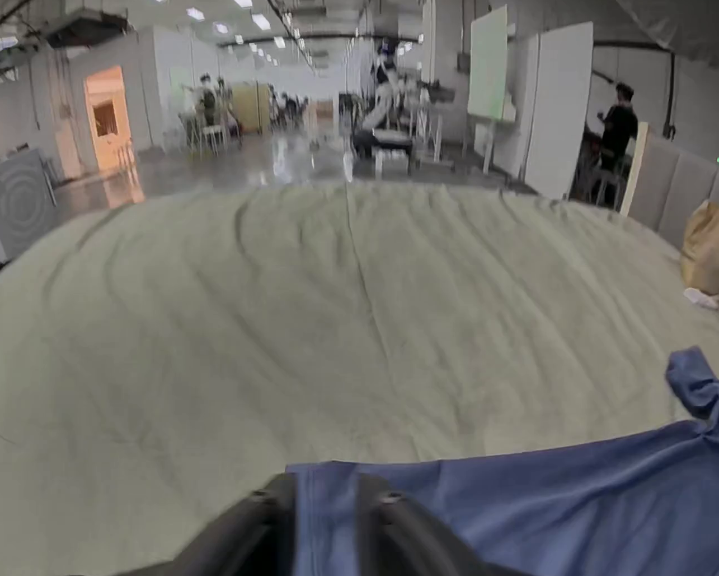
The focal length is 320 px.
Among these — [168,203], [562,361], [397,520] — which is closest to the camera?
[397,520]

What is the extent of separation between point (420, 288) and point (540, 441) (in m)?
0.222

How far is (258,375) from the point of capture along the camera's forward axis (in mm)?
252

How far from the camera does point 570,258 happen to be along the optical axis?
1.686ft

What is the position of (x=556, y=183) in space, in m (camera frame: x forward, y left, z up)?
(2.534, -1.811, 1.012)

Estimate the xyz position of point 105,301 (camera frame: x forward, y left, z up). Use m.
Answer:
(0.336, 0.336, -0.006)

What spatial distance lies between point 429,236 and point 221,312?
0.352 metres

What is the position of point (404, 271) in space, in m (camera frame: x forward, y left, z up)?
(0.415, -0.058, 0.022)

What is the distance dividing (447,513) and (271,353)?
0.644 feet

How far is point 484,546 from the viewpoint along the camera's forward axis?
0.452 ft

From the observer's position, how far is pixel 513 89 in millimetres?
3105

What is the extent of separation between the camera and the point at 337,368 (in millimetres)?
264

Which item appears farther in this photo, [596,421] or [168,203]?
[168,203]

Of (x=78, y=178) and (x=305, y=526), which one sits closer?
(x=305, y=526)

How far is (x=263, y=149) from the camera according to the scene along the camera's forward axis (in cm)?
459.5

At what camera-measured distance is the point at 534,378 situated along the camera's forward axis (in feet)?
0.869

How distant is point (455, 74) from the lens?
451.6cm

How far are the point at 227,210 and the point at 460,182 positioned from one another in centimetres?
286.2

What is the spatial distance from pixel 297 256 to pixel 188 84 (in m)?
6.893

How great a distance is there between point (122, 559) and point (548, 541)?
27.4cm

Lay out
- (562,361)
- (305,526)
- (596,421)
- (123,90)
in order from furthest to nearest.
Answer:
1. (123,90)
2. (562,361)
3. (596,421)
4. (305,526)

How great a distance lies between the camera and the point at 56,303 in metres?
0.331

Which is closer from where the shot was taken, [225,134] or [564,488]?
[564,488]
